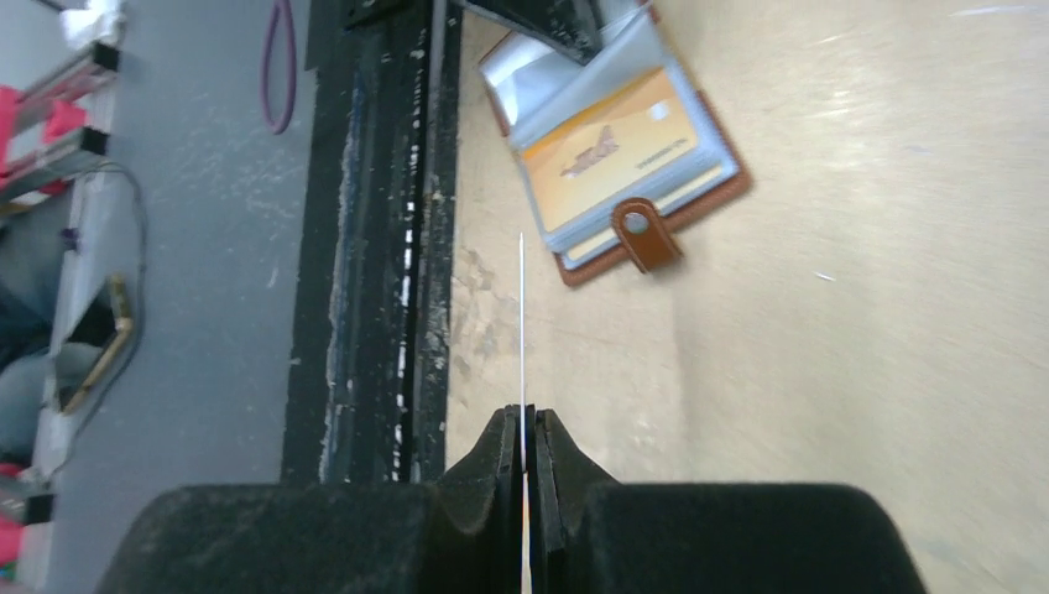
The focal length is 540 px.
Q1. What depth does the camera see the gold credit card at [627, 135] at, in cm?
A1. 26.2

